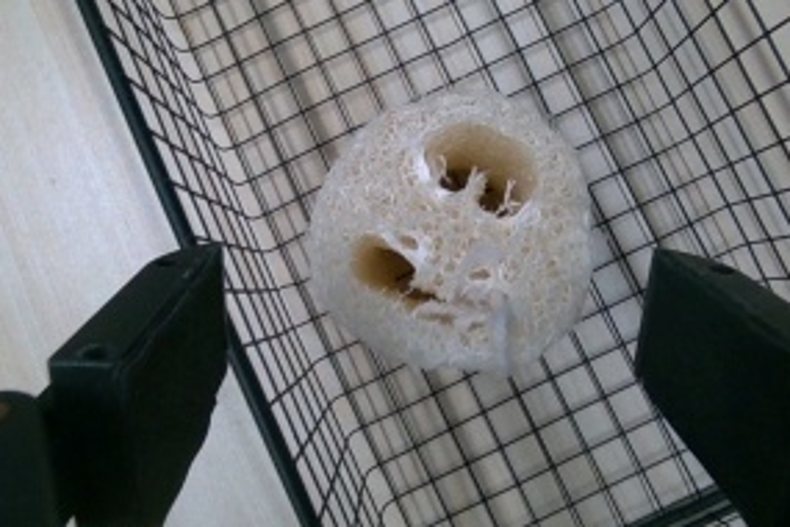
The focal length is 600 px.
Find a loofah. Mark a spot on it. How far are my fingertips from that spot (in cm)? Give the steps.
Where the fingertips would meet: at (420, 270), depth ≈ 11.2 cm
Loofah: at (450, 228), depth ≈ 12.3 cm
Ahead = object depth - fingertip depth = 12.3 - 11.2 = 1.1 cm
Right of the fingertips ≈ 0.7 cm
Down from the fingertips ≈ -0.8 cm
Total distance = √(ahead² + right² + down²) = √(1.1² + 0.7² + (-0.8)²) = 1.5 cm
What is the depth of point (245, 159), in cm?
20.9
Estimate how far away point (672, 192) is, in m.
0.201
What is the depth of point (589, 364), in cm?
19.9
